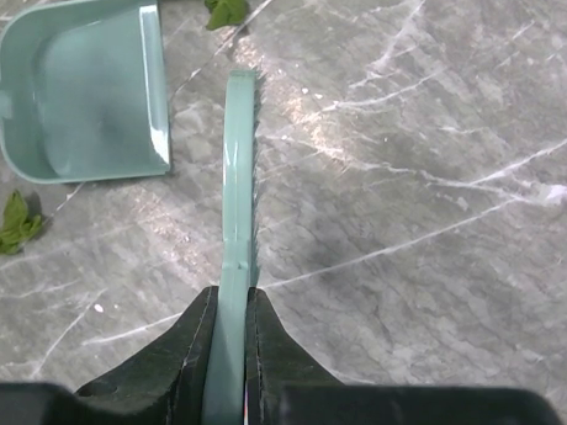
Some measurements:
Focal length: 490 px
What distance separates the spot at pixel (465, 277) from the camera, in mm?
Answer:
about 324 millimeters
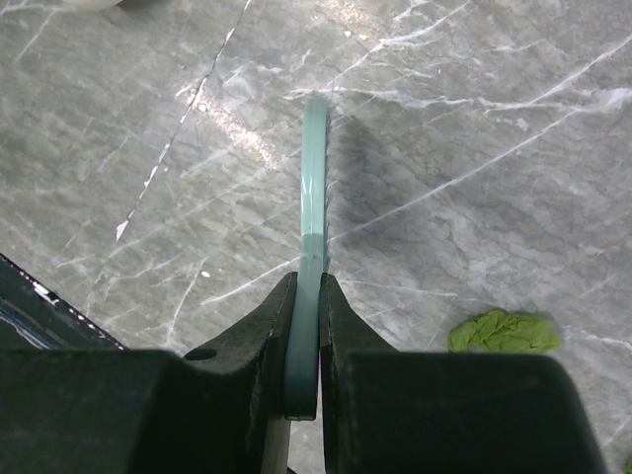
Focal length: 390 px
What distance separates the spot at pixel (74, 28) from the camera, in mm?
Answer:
about 296 millimeters
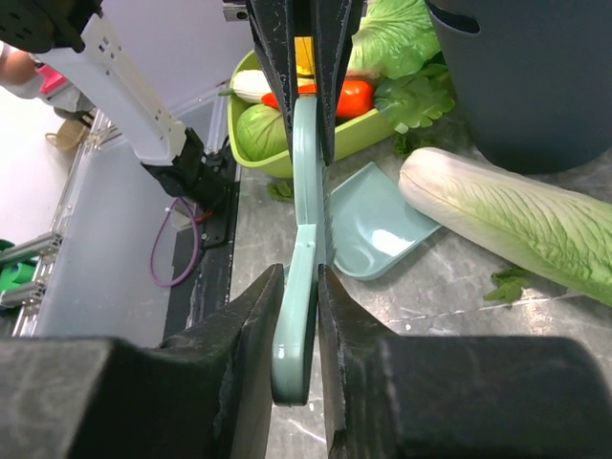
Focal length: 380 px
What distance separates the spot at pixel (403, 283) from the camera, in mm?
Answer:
about 436 millimeters
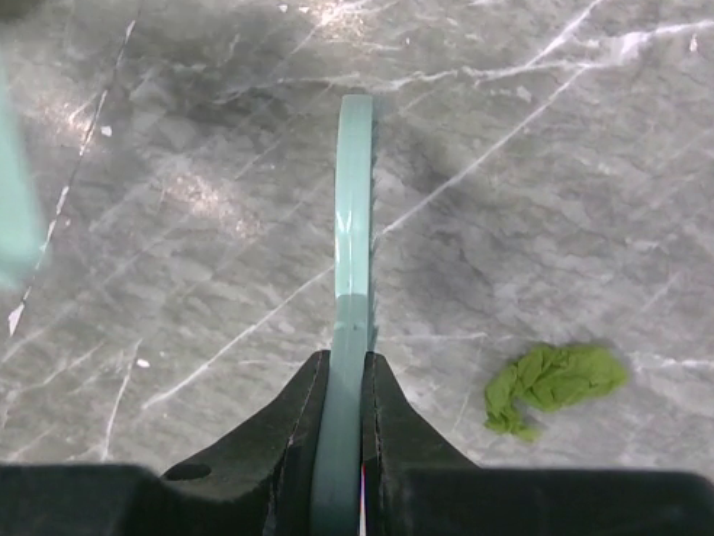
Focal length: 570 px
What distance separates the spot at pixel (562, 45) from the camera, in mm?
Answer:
about 291 millimeters
